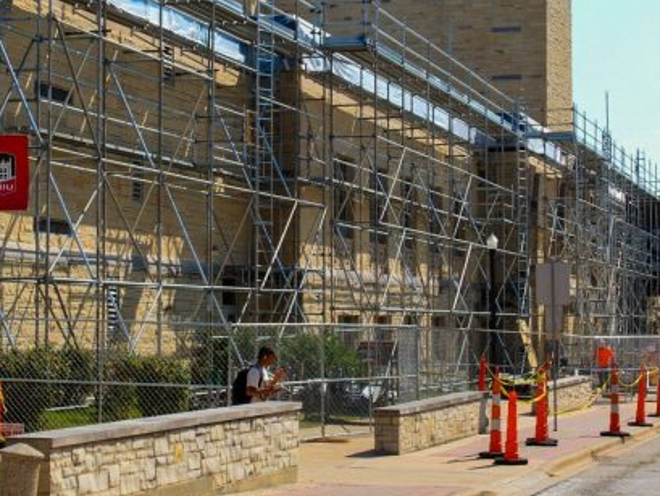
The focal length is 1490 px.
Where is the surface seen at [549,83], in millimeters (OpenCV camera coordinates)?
(7830, -5871, 53138)

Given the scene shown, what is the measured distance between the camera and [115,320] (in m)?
23.9

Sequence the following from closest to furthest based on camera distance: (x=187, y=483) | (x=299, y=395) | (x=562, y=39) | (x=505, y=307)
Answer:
(x=187, y=483) < (x=299, y=395) < (x=505, y=307) < (x=562, y=39)

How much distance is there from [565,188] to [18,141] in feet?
118

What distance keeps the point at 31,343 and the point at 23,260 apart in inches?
51.1

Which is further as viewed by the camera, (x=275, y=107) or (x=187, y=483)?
(x=275, y=107)

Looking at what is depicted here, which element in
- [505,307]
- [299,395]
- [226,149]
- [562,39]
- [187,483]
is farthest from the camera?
[562,39]

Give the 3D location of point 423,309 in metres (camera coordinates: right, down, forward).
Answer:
(2.31, 1.51, 36.85)

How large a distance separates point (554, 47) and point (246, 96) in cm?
2472

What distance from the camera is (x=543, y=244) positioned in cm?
4895

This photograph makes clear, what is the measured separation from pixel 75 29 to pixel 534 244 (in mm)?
25897

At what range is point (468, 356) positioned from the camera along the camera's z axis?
37.0m

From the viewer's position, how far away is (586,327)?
48.7 m

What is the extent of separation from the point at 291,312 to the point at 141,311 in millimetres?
4866

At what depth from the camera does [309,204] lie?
101 ft

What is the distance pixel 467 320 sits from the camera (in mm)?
41430

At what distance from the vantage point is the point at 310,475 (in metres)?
18.1

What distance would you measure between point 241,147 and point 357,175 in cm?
387

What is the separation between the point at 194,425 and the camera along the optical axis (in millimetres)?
14987

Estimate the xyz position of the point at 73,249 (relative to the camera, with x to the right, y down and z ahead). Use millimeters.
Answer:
(-4300, 27, 25010)

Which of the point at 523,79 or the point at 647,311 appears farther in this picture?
the point at 647,311

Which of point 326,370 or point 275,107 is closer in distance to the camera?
point 326,370

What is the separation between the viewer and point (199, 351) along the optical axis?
2398cm
